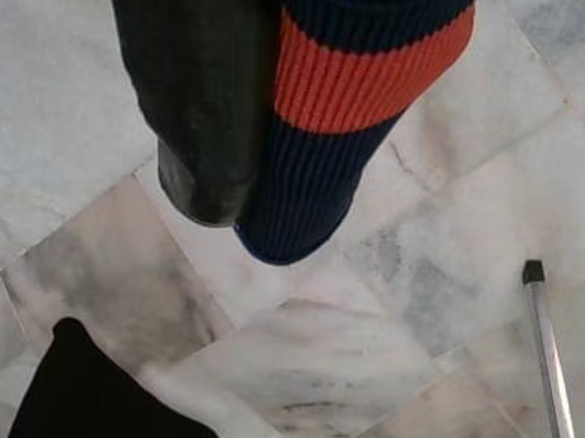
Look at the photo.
### What's the z-distance of pixel (581, 271) from the camera?
About 91.0 centimetres.

### Quick check: how far is pixel (279, 405) from pixel (581, 271)?
About 51.5 centimetres.

### Please determine how far apart pixel (65, 230) and pixel (127, 310) are.
About 16.2 centimetres.

### Check whether the distance from the camera to pixel (65, 230) is below 210 centimetres. True or false?
True.

